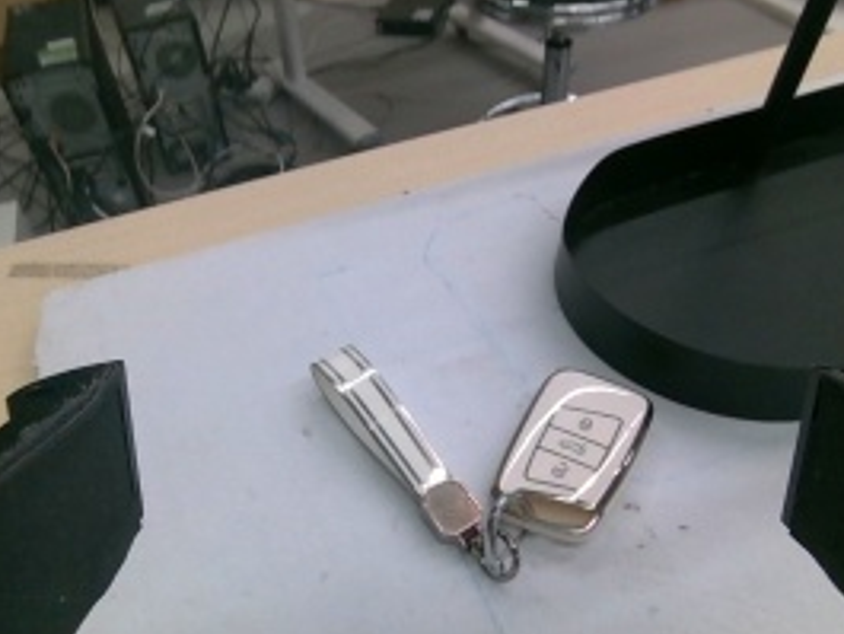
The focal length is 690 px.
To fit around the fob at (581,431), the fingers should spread 3.8 centimetres.
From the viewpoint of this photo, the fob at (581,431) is 24.0 centimetres away.
